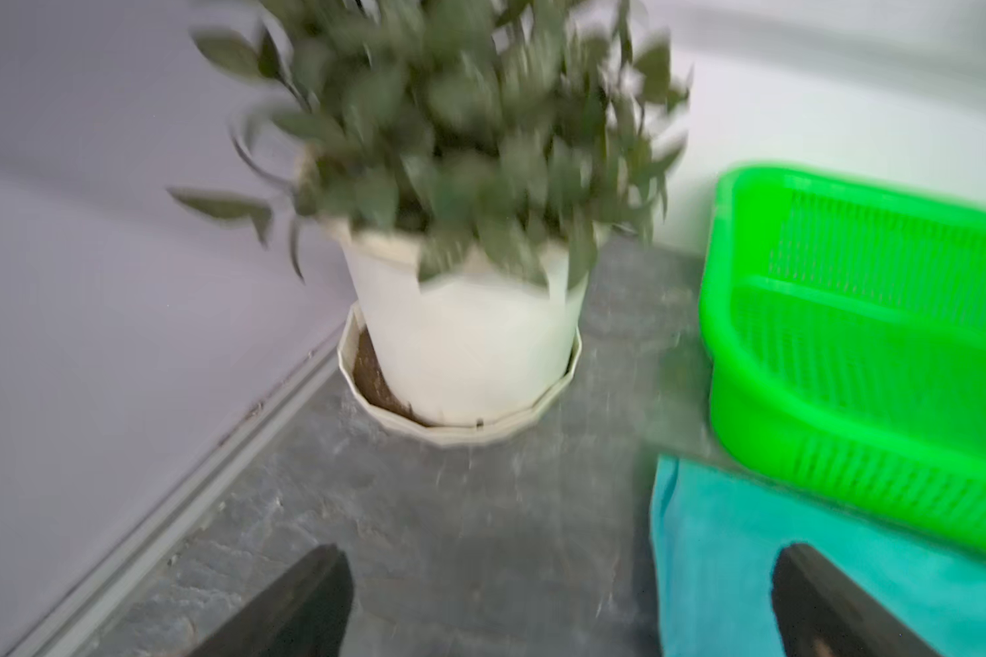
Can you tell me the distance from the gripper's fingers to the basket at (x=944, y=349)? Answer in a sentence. From the end effector fingertips to the basket at (x=944, y=349) it is 0.434 metres.
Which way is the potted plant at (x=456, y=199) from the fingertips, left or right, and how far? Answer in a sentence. The left/right gap between the gripper fingers and the potted plant at (x=456, y=199) measures 0.029 metres left.
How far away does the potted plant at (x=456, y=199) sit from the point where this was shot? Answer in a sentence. From the lens, the potted plant at (x=456, y=199) is about 0.139 metres away.
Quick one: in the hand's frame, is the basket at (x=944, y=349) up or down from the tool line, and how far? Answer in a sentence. The up/down offset of the basket at (x=944, y=349) from the tool axis, in gripper coordinates, is 0.106 metres down.
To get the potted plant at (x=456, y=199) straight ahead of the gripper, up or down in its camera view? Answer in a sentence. To aim directly at the potted plant at (x=456, y=199), the end effector must shift, in its own camera frame, up.
